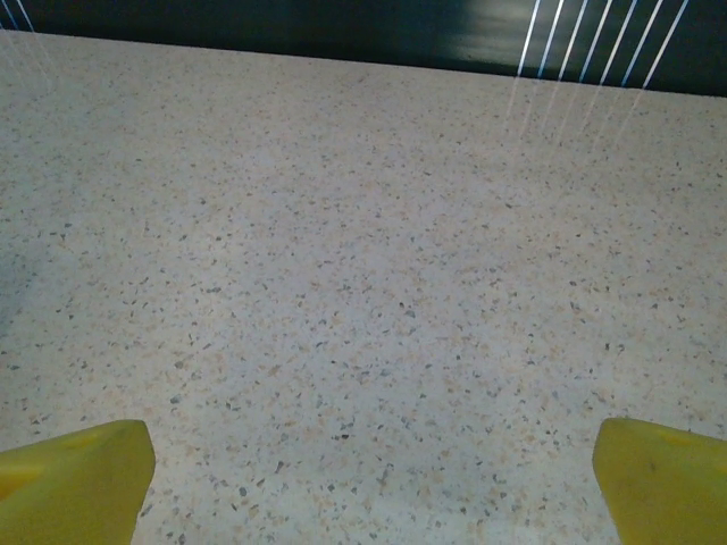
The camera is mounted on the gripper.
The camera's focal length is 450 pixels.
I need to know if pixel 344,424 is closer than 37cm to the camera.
Yep
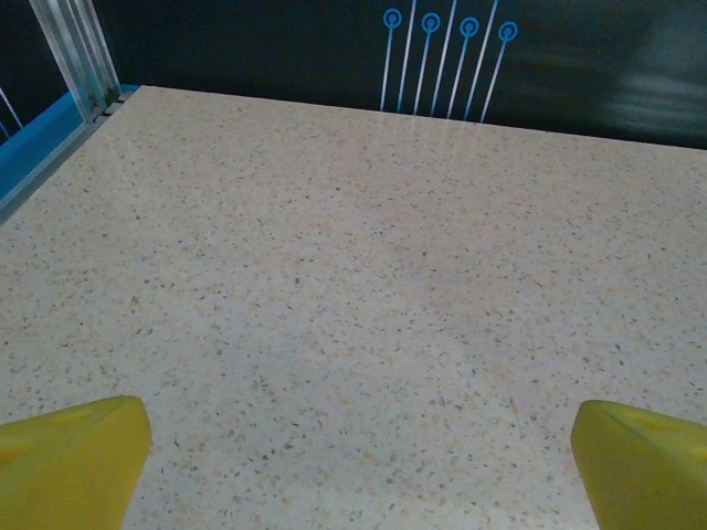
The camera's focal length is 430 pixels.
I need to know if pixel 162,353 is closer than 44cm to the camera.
Yep
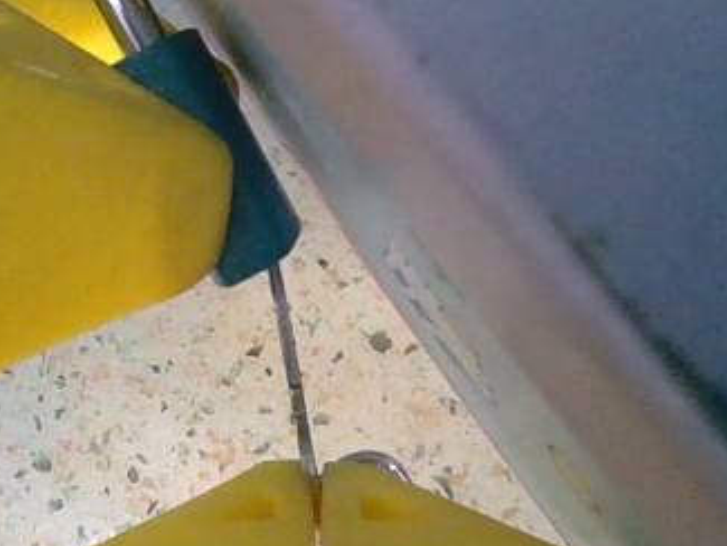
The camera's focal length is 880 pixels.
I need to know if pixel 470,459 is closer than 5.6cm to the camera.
Nope
